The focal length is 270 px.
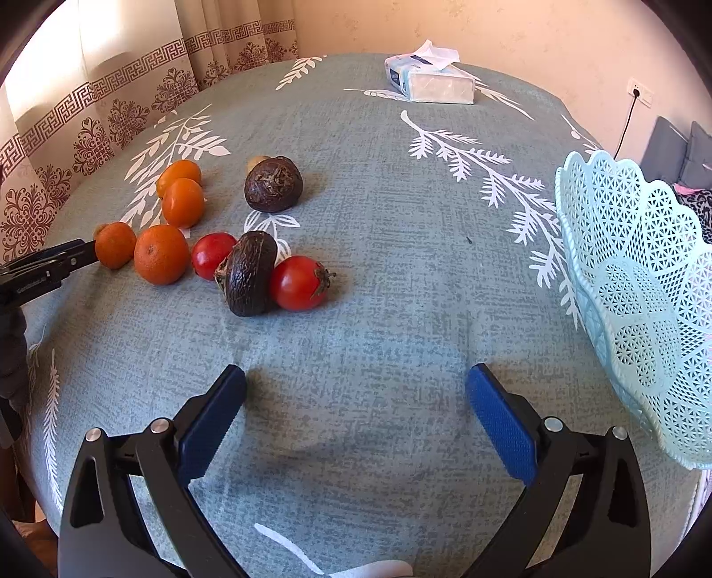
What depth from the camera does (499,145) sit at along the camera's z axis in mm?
214

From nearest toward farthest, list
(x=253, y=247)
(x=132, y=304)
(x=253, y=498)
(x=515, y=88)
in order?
(x=253, y=498) → (x=253, y=247) → (x=132, y=304) → (x=515, y=88)

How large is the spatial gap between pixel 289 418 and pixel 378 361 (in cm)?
4.4

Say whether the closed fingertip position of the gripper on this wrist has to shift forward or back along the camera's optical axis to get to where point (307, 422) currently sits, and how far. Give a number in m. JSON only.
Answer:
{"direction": "back", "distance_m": 0.030}

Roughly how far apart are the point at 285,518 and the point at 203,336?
3.74 inches

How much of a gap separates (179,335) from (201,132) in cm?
31.0

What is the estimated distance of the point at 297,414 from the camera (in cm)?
10.2

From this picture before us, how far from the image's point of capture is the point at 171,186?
16.0cm

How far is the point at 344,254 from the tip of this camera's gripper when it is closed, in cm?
6.0

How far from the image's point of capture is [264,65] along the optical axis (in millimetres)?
430

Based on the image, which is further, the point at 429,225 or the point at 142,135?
the point at 142,135

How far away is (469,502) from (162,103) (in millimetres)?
789

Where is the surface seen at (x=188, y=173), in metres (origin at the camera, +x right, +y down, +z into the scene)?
(-0.139, -0.100, 0.186)

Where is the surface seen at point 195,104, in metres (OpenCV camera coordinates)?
(-0.310, -0.369, 0.378)

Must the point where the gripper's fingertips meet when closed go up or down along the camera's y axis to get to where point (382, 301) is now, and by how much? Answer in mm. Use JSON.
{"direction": "up", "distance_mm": 32}

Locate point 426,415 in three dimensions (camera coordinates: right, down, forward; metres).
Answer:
(0.030, 0.049, 0.099)

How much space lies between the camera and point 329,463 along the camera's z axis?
9.0 centimetres

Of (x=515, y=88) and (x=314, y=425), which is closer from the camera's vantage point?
(x=314, y=425)

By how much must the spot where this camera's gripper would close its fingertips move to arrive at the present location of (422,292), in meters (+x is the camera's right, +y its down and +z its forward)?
(0.033, -0.036, 0.003)

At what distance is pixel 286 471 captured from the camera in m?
0.088

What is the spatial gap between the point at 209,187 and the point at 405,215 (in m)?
0.169

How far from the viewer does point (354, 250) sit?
15.1cm

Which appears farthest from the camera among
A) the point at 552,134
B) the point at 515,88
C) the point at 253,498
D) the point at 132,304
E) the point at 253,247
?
the point at 515,88

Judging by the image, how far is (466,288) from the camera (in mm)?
131

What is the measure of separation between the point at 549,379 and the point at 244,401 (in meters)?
0.140

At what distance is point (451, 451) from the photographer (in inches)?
3.48

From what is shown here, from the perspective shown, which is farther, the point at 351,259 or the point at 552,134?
the point at 552,134
